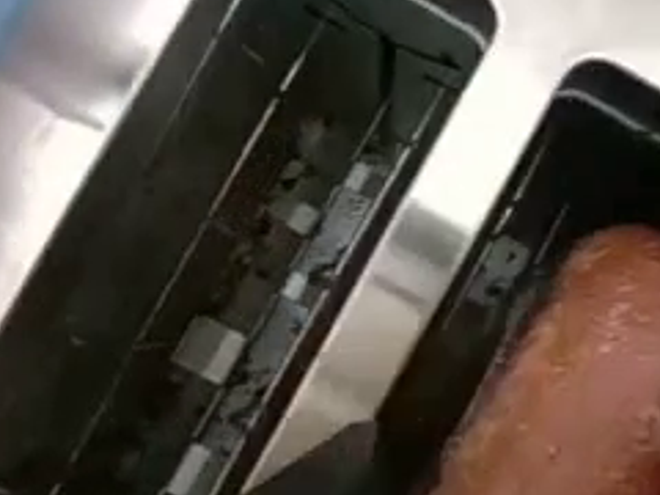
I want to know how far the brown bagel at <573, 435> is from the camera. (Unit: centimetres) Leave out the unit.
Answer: 10.2
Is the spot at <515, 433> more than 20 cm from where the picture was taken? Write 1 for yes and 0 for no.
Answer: 0
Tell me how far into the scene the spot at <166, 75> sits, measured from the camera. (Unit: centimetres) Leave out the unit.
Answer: 12.8
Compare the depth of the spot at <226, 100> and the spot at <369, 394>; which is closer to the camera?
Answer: spot at <369, 394>
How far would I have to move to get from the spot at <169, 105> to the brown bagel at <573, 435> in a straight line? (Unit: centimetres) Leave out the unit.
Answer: 7.3
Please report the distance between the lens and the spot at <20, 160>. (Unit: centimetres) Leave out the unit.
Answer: 12.7
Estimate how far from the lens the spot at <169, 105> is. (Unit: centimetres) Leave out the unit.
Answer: 13.0
